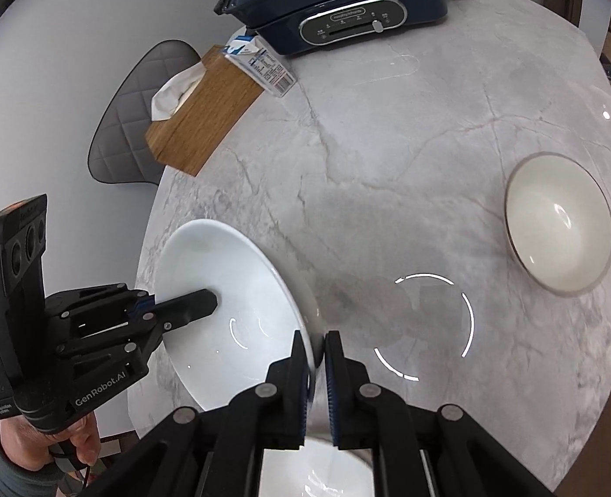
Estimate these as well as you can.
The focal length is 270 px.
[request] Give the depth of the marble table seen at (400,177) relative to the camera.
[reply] It's about 10.3 inches away.
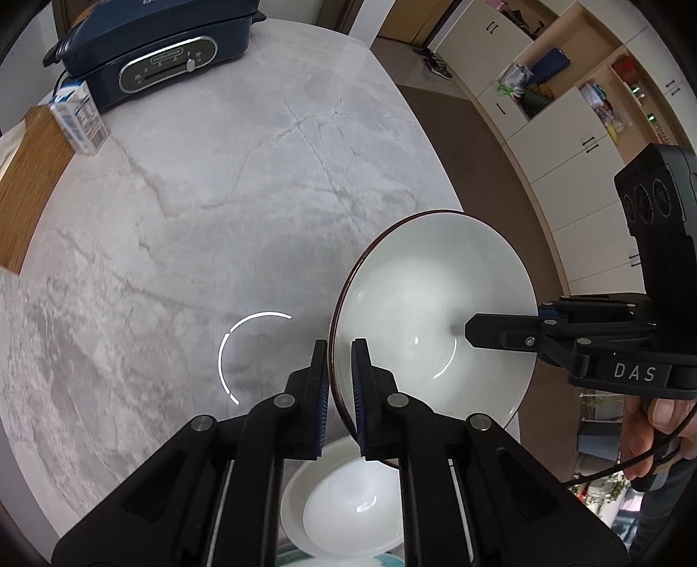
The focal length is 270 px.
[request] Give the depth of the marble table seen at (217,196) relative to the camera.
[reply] It's about 11.6 inches away.
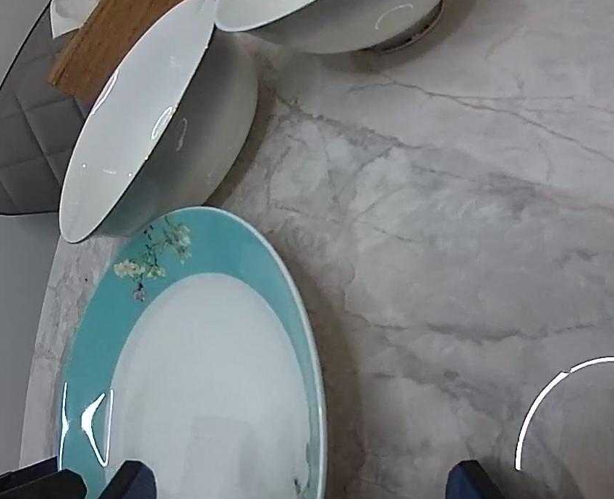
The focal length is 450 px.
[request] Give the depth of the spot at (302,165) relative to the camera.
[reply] It's about 7.9 inches away.
